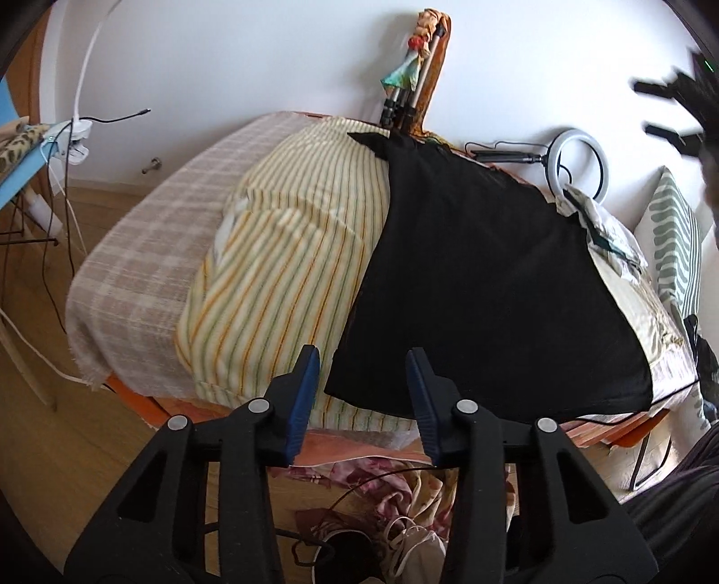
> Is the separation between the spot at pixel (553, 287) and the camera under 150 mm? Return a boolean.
False
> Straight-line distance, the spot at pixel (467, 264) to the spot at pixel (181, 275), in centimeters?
22.1
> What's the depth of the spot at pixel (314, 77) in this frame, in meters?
0.511
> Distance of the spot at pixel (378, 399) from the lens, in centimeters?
13.1
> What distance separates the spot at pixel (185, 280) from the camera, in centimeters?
15.9
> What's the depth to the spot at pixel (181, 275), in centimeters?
16.2
